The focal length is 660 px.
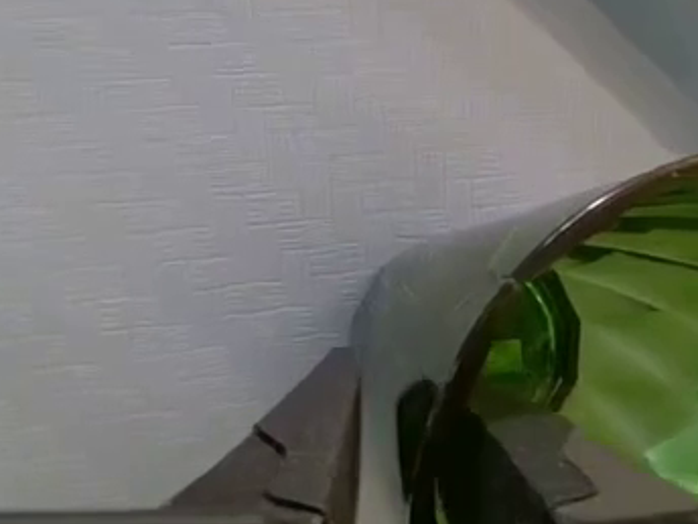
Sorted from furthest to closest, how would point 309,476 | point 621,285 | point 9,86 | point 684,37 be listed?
1. point 684,37
2. point 9,86
3. point 621,285
4. point 309,476

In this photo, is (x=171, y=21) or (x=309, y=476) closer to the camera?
(x=309, y=476)

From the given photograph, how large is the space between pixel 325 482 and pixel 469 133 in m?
0.150

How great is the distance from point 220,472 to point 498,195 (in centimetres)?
15.2

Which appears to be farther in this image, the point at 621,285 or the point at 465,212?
the point at 465,212

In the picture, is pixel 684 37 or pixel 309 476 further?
pixel 684 37

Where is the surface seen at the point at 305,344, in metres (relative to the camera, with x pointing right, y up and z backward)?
(-0.013, -0.024, -0.192)

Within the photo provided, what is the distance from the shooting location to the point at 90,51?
6.92 inches

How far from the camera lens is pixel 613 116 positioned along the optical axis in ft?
0.667

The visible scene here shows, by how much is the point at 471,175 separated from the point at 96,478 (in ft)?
0.448

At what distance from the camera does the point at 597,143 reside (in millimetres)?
203

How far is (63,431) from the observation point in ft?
0.579

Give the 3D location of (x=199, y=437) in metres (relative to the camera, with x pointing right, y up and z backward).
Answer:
(-0.042, -0.050, -0.186)

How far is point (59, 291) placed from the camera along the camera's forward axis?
0.176 m

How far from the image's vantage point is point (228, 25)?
18.2 centimetres

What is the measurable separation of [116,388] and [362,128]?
10.0 cm

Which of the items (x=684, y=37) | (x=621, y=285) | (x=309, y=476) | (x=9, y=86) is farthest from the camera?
(x=684, y=37)

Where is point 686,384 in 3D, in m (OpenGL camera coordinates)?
(0.070, -0.025, -0.137)

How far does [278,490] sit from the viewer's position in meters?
0.061

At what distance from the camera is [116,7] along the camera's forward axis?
176mm

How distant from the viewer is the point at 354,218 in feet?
0.629

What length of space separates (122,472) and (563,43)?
0.583ft

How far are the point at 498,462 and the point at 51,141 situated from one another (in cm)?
15.0
